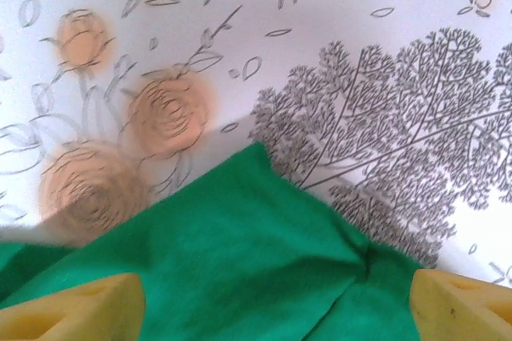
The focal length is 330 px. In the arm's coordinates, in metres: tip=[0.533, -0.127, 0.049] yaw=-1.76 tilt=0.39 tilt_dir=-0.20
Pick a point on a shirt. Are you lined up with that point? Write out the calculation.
Shirt: pixel (237, 246)
Going straight down, the gripper lands at: (277, 266)
Offset right in the image ~ -0.013 m
Offset up in the image ~ 0.008 m
Image right, in the arm's axes = (cos(yaw), sin(yaw)) = (cos(-1.76), sin(-1.76)) = (-0.188, -0.982)
Image up, in the arm's axes = (-sin(yaw), cos(yaw)) = (0.982, -0.188)
Move = offset right * image right + offset up * image up = -0.013 * (-0.188, -0.982) + 0.008 * (0.982, -0.188) = (0.010, 0.011) m
Target = tip + move = (0.533, -0.127) + (0.010, 0.011) = (0.543, -0.116) m
Length of the move = sqrt(0.010**2 + 0.011**2) = 0.015 m
Lined up (within 0.02 m)? 0.015 < 0.02, so yes
